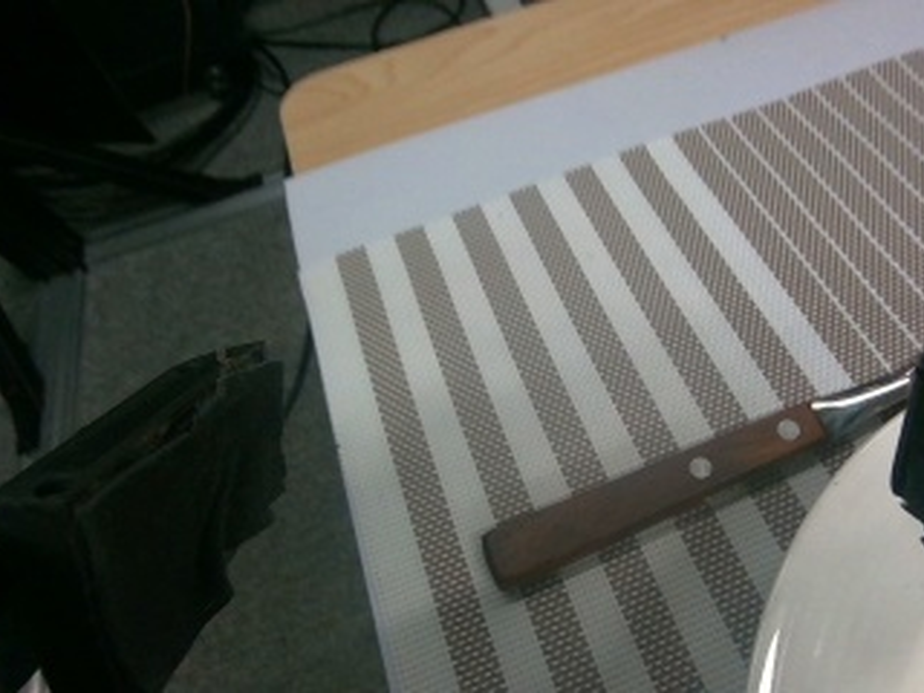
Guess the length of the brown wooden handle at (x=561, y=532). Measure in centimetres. Around 10 centimetres
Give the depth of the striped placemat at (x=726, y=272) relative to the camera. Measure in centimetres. Around 21 centimetres
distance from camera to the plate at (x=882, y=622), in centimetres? Around 13 centimetres
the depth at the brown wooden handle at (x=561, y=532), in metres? Around 0.16 metres
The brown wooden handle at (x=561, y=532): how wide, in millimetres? Around 13 millimetres
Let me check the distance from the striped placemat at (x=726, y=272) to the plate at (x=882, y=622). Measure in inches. Around 5 inches
